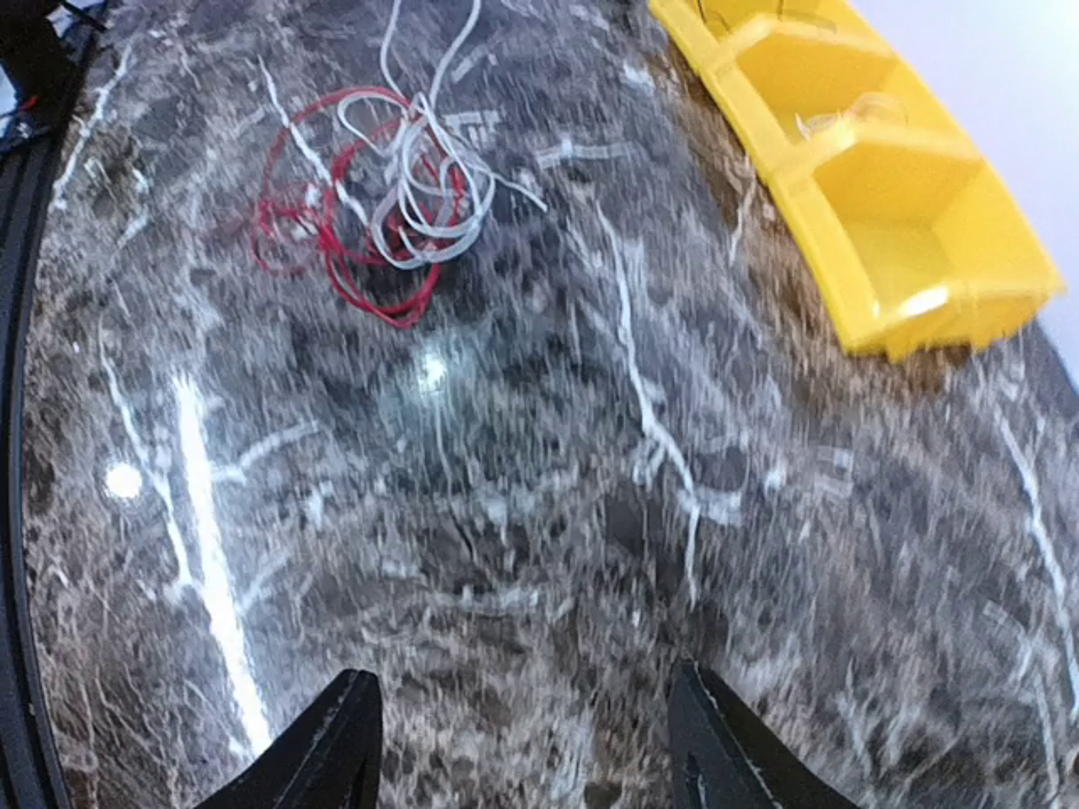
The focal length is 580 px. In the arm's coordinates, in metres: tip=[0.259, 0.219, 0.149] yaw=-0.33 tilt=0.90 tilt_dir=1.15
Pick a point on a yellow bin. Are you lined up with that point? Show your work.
Yellow bin: pixel (916, 240)
Spot straight below the gripper: (491, 680)
Error right in the image ≈ 0.304 m
Error up in the image ≈ 0.264 m
Image right, in the arm's axes = (cos(yaw), sin(yaw)) = (cos(-0.33), sin(-0.33)) = (0.946, -0.324)
Image up, in the arm's axes = (-sin(yaw), cos(yaw)) = (0.324, 0.946)
Move = error right × image right + error up × image up = 0.304 × (0.946, -0.324) + 0.264 × (0.324, 0.946) = (0.373, 0.151) m
Goal = tip + move = (0.259, 0.219) + (0.373, 0.151) = (0.632, 0.370) m
Distance to move = √(0.373² + 0.151²) = 0.402 m
Lined up (within 0.02 m)? 0.402 ≥ 0.02, so no
